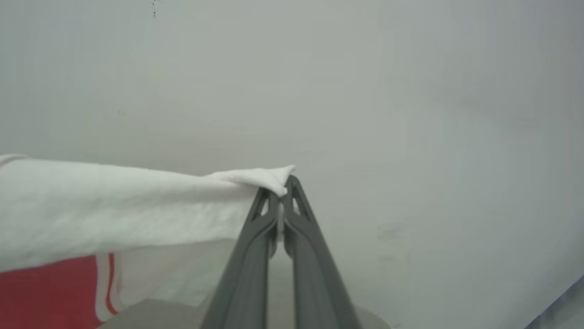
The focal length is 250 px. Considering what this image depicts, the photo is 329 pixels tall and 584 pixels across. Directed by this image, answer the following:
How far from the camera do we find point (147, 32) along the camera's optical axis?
50.2cm

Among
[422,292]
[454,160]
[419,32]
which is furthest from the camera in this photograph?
[422,292]

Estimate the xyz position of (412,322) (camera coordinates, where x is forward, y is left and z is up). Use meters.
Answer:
(0.786, -0.381, -0.499)

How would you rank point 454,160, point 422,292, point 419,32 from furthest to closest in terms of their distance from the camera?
point 422,292
point 454,160
point 419,32

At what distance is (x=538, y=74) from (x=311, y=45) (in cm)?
43.1

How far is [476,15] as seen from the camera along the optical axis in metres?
0.45

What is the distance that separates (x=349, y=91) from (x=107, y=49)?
0.53m

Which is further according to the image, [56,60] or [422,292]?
[422,292]

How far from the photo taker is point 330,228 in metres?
0.67

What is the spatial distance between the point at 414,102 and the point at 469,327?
2.483 ft

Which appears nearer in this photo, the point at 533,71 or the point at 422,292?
the point at 533,71

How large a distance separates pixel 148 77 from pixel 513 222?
0.93 m

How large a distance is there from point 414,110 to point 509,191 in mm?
309

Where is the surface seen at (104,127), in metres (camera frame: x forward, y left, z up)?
(0.596, 0.471, 0.094)

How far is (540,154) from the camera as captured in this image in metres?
0.55

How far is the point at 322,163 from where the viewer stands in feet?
1.95

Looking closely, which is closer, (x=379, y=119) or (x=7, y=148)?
(x=379, y=119)

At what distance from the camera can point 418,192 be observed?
1.993 feet

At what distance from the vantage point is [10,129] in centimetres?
62.0

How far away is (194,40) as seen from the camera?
0.50m

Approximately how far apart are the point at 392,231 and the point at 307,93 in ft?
1.35

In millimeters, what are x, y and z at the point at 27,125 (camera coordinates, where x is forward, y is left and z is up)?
(610, 713, 107)

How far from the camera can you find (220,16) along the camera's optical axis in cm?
48.1
